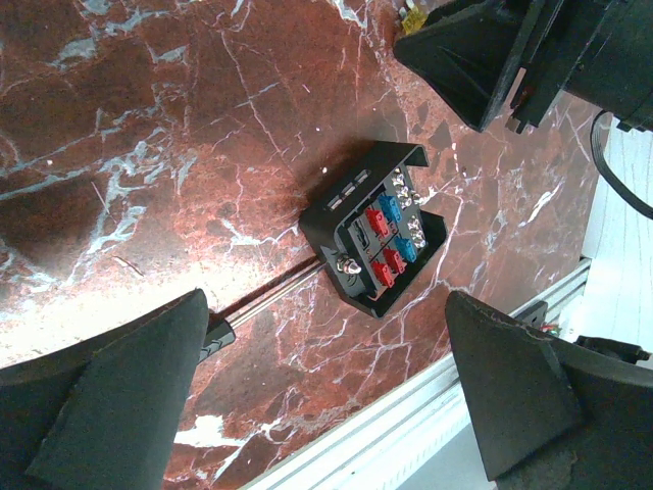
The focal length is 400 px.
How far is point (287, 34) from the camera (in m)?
0.203
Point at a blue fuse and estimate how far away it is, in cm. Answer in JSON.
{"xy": [389, 203], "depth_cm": 24.1}
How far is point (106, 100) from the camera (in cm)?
15.9
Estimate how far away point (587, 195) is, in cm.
59.2
